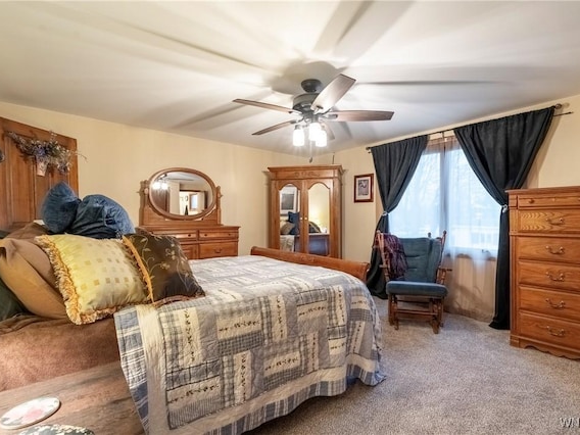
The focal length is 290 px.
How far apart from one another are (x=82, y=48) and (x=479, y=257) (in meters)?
4.16

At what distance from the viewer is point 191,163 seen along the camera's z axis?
13.8 ft

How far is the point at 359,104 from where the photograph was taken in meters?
2.87

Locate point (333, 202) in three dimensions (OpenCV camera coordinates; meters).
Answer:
(0.68, -0.23, 4.51)

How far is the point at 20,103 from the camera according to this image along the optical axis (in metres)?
2.93

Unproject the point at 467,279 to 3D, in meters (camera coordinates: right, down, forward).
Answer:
(2.12, 0.74, 3.46)

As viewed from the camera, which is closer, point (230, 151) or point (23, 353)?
point (23, 353)

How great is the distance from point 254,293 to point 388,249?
87.7 inches

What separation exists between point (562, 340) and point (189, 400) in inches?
113

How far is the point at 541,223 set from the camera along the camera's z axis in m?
2.45

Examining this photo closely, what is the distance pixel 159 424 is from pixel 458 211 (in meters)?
3.57

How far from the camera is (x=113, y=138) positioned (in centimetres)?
358

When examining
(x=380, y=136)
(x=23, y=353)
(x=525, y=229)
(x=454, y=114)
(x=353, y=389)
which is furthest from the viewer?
(x=380, y=136)

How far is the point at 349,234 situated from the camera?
4803 mm

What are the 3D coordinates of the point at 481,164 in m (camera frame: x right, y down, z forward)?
(2.13, -0.59, 3.21)

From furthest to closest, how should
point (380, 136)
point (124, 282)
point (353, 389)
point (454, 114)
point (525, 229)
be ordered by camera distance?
1. point (380, 136)
2. point (454, 114)
3. point (525, 229)
4. point (353, 389)
5. point (124, 282)

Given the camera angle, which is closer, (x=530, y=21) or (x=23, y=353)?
(x=23, y=353)

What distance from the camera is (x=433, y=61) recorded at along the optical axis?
2.06 meters

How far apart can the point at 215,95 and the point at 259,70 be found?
0.67m

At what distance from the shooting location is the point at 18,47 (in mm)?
1939

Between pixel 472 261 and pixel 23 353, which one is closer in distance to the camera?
pixel 23 353

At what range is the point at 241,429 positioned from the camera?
1529 millimetres

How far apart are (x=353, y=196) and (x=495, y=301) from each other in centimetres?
236
